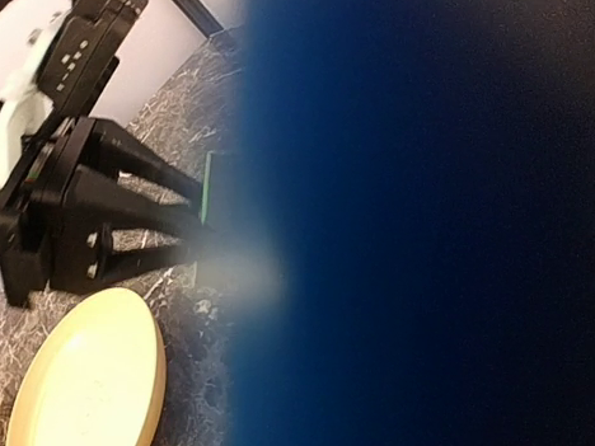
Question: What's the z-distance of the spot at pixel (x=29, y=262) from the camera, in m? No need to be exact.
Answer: 0.16

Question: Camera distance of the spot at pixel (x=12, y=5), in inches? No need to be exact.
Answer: 22

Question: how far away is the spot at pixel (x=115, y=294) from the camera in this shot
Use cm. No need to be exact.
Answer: 32

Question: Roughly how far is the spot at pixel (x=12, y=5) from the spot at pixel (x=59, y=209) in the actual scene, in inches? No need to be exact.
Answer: 26

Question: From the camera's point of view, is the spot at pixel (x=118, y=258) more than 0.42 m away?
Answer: No

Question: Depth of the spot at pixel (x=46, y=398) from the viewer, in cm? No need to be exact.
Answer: 32

